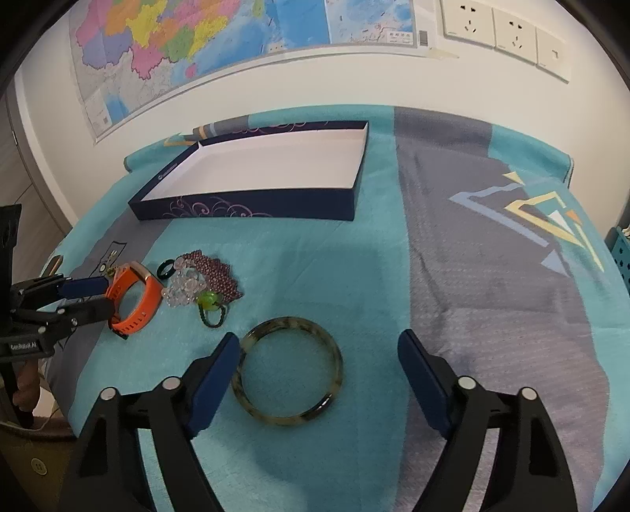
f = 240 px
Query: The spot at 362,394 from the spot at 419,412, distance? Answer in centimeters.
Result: 3 cm
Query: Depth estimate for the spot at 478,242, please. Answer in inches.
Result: 6 in
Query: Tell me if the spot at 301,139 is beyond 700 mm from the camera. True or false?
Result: false
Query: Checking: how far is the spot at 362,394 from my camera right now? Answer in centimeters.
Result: 11 cm
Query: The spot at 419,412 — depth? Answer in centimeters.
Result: 10 cm
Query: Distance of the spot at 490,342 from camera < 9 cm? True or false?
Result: false
